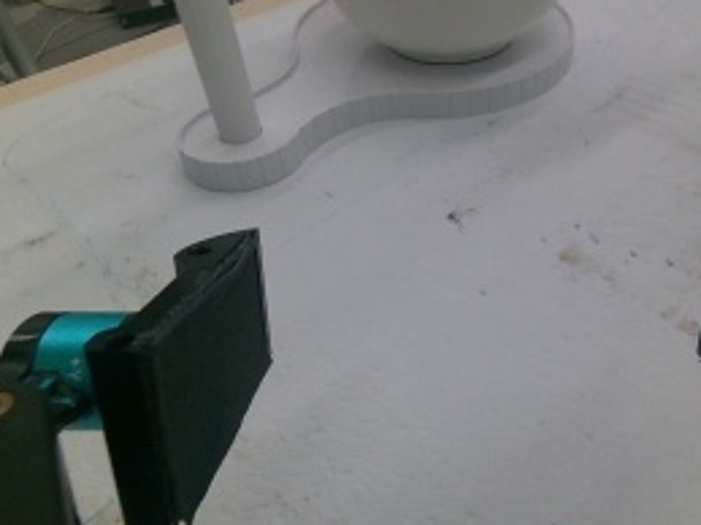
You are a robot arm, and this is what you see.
Prompt: From where this photo was taken, how far away is the spot at (656, 69)? No need to be exact.
Response: roughly 13 inches

Prompt: From where this photo was taken, how far away is the spot at (496, 518)? No need to be exact.
Response: roughly 6 inches

Prompt: From where this photo was taken, how far away is the spot at (412, 6)? No need to be exact.
Response: roughly 11 inches

Prompt: From where this photo was taken, how far away is the spot at (74, 223)? No need to be exact.
Response: roughly 11 inches

